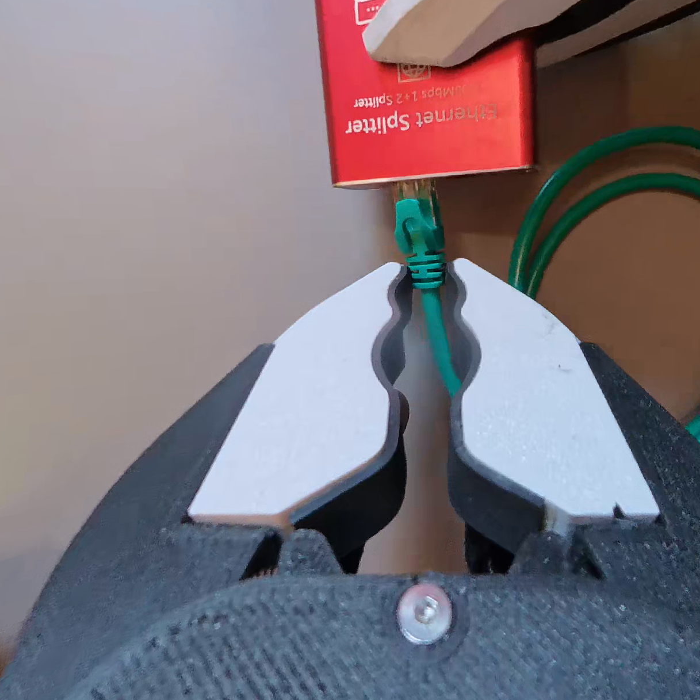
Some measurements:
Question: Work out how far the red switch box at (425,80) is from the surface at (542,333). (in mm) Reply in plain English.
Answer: Measured in 3D, the distance from the red switch box at (425,80) to the surface at (542,333) is 70 mm.

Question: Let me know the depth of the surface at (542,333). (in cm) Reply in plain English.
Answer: Looking through the camera, the surface at (542,333) is about 9.2 cm away.

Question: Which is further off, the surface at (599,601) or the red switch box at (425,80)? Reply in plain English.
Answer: Measured from the camera, the farther of the surface at (599,601) and the red switch box at (425,80) is the red switch box at (425,80).

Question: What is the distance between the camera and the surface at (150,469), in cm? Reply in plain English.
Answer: The surface at (150,469) is at a depth of 7.8 cm.

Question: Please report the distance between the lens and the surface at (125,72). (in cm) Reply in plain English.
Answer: The surface at (125,72) lies at roughly 15.5 cm from the camera.

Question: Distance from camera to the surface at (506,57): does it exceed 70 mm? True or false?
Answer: True.

